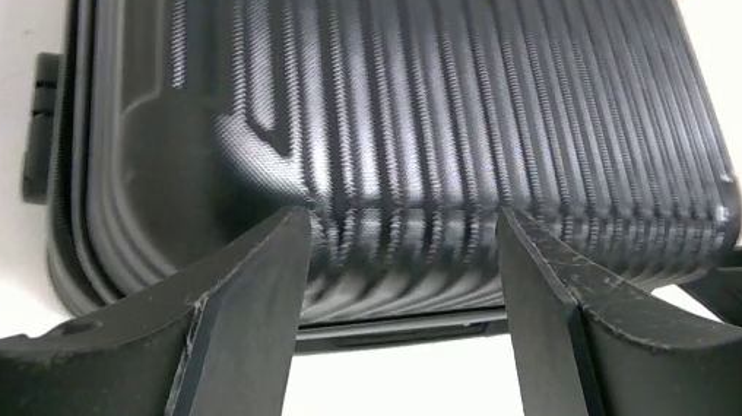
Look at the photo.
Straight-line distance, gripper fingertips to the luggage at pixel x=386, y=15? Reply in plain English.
Right now, the luggage at pixel x=386, y=15 is 5.4 in from the gripper tips.
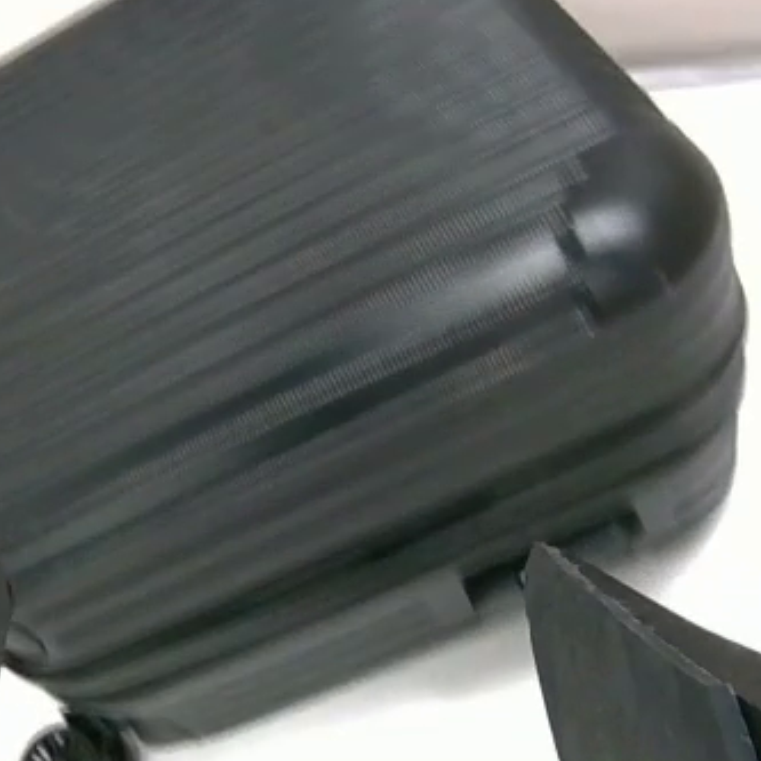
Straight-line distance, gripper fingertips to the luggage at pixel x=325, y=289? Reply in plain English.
Right now, the luggage at pixel x=325, y=289 is 8.2 in from the gripper tips.
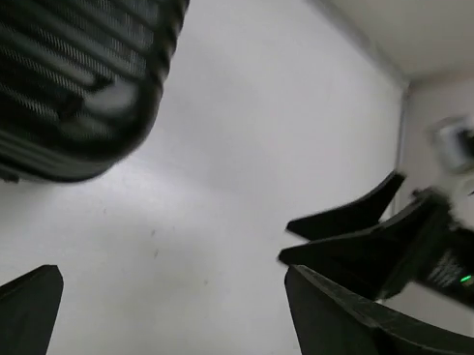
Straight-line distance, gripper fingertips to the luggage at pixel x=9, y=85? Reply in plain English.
Right now, the luggage at pixel x=9, y=85 is 6.2 in from the gripper tips.
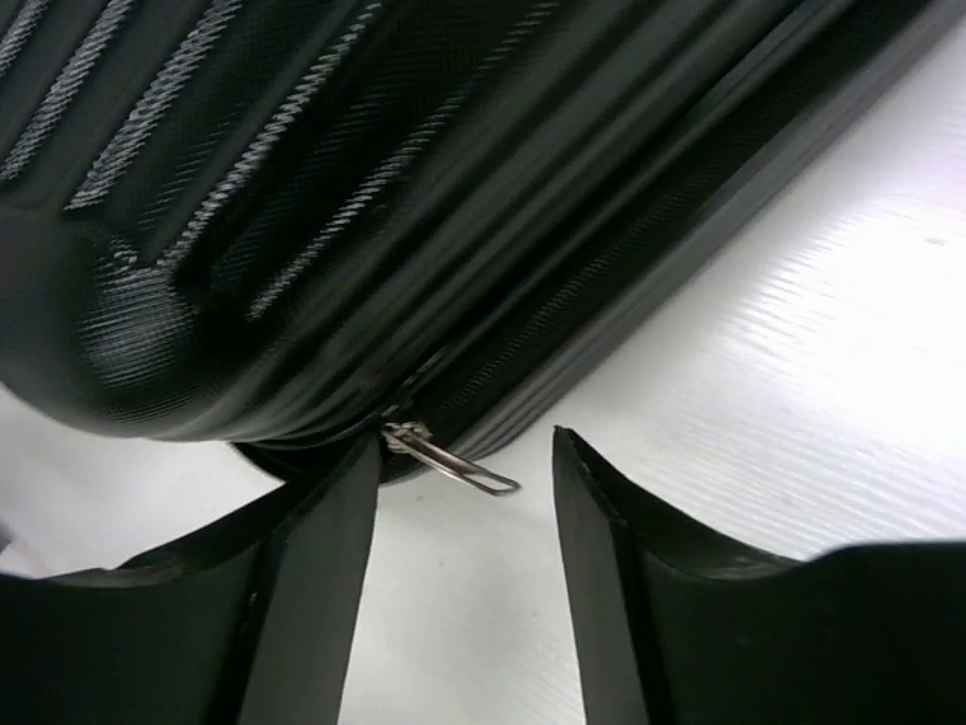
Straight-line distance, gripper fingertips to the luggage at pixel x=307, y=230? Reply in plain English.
Right now, the luggage at pixel x=307, y=230 is 2.5 in from the gripper tips.
